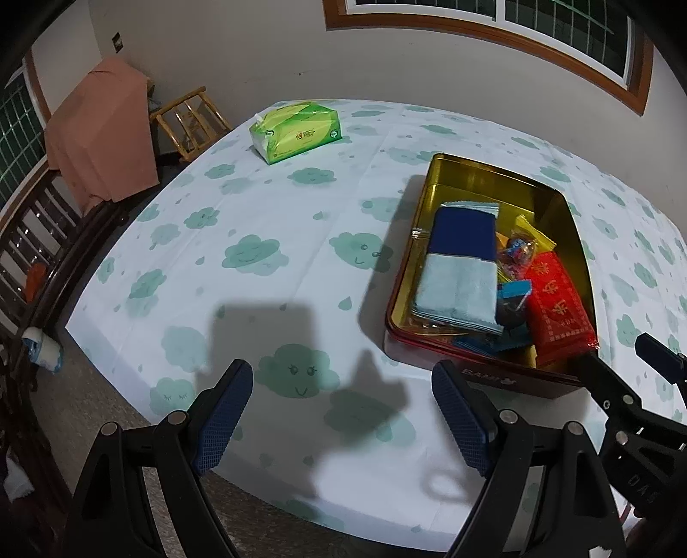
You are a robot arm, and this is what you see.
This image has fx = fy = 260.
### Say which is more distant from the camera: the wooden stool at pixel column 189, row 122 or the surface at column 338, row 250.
The wooden stool at pixel column 189, row 122.

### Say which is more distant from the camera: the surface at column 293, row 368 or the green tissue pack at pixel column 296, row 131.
The green tissue pack at pixel column 296, row 131.

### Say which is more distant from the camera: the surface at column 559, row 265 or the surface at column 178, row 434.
The surface at column 559, row 265.

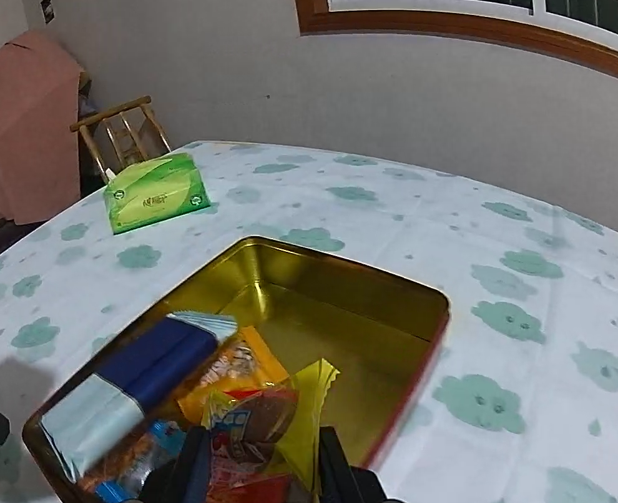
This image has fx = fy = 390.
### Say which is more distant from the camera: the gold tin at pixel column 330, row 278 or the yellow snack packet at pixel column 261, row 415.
The gold tin.

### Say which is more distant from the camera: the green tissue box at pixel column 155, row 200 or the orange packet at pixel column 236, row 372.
The green tissue box.

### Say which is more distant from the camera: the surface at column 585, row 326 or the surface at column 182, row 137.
The surface at column 182, row 137.

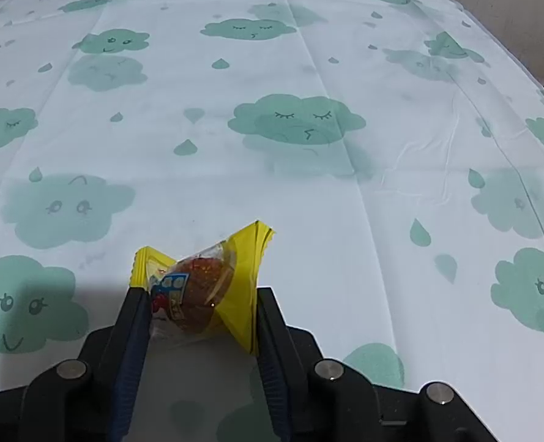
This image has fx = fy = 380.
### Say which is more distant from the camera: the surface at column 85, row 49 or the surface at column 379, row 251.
The surface at column 85, row 49.

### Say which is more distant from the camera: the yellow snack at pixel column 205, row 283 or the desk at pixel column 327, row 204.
The desk.

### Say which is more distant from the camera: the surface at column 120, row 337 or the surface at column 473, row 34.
The surface at column 473, row 34.

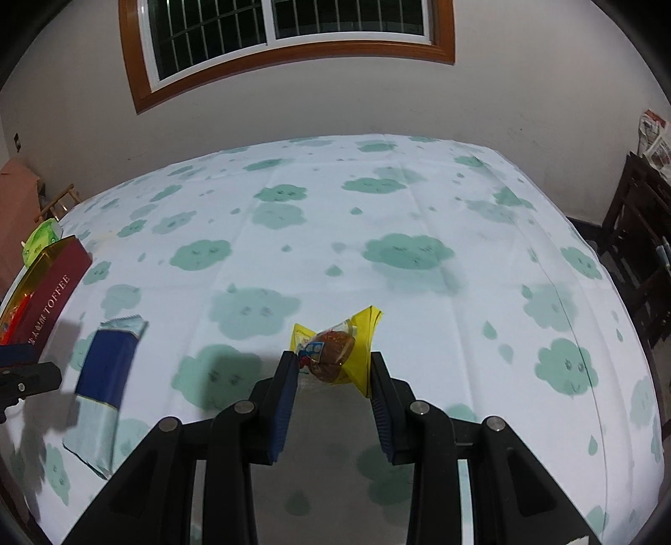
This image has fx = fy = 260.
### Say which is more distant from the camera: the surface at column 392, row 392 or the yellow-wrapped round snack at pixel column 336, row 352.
The yellow-wrapped round snack at pixel column 336, row 352.

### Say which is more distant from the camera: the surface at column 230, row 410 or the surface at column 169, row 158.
The surface at column 169, row 158.

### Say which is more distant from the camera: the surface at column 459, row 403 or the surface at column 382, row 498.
The surface at column 459, row 403.

